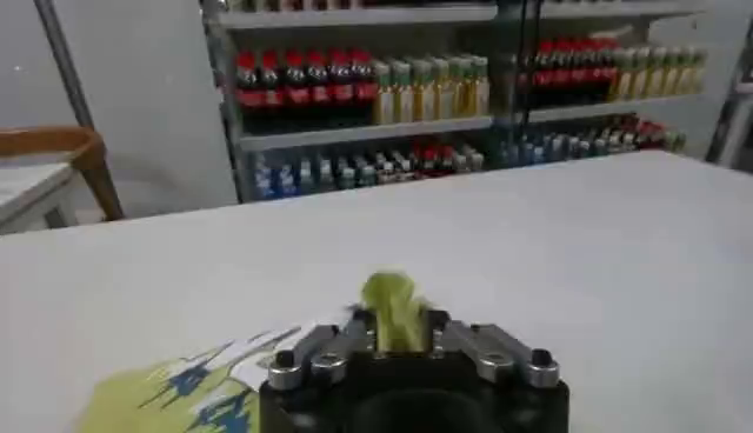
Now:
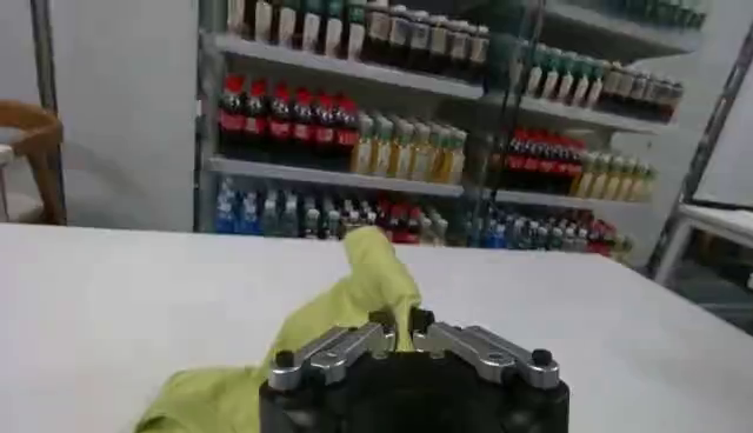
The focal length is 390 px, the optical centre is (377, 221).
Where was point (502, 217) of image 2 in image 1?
[539, 138]
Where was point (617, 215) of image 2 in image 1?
[664, 112]
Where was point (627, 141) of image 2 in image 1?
[668, 28]
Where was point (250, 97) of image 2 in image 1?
[264, 70]
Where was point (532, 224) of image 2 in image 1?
[571, 140]
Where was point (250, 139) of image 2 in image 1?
[272, 112]
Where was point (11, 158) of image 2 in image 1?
[70, 173]
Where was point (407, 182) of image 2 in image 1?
[435, 123]
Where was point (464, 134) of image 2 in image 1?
[484, 60]
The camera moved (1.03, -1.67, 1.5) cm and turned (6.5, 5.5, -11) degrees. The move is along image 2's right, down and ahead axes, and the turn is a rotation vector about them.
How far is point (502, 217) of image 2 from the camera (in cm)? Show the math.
Same point in image 1: (539, 138)
Lens distortion: small
With the camera's turn undone = (539, 138) rotated by (-6.5, -5.5, 11) degrees = (503, 212)
Shift in y = 212 − 217 = -5 px, too small to triangulate
Estimated depth ≈ 168.5 cm
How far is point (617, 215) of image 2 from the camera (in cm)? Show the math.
Same point in image 1: (664, 112)
Lens distortion: small
With the camera's turn undone = (664, 112) rotated by (-6.5, -5.5, 11) degrees = (616, 212)
Shift in y = 212 − 215 = -3 px, too small to triangulate
Estimated depth ≈ 224.7 cm
